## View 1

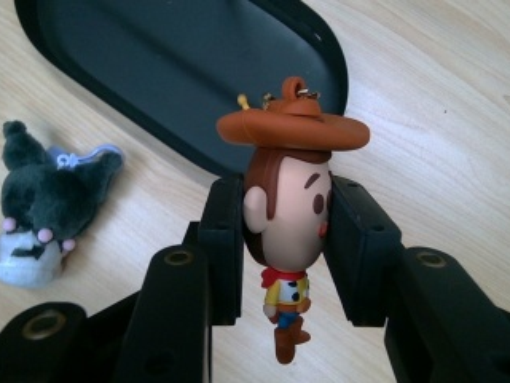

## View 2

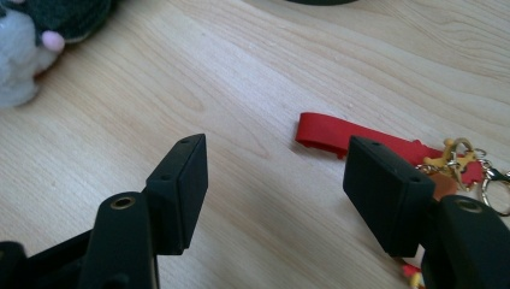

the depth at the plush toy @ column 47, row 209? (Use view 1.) 10.3 inches
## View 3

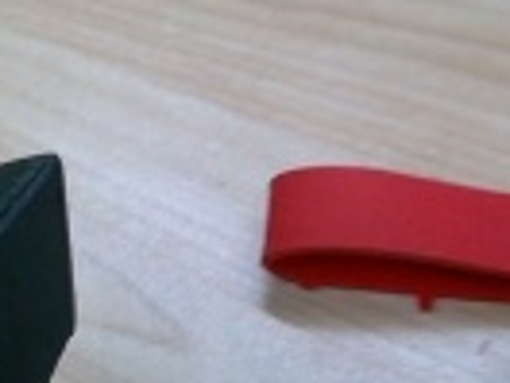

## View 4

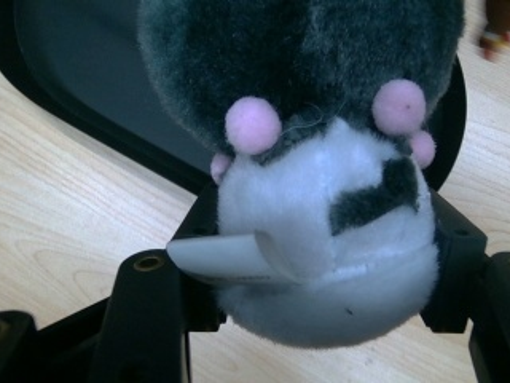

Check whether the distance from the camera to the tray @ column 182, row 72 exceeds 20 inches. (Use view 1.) no
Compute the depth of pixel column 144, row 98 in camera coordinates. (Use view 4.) 9.0 inches
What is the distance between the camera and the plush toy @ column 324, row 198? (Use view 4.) 2.1 inches
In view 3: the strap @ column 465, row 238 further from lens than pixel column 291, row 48 no
